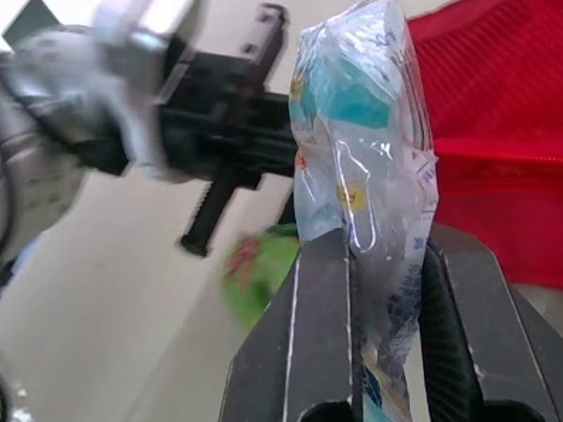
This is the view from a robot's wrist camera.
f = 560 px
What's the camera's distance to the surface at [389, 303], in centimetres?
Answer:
Roughly 8 centimetres from the viewpoint.
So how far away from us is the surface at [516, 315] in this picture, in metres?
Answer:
The depth is 0.07 metres.
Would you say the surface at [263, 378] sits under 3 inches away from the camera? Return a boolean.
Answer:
True
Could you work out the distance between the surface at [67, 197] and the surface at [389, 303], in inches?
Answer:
Roughly 9 inches in a straight line.
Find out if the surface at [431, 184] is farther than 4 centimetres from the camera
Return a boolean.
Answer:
True
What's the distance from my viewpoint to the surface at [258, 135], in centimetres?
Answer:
24 centimetres from the camera.
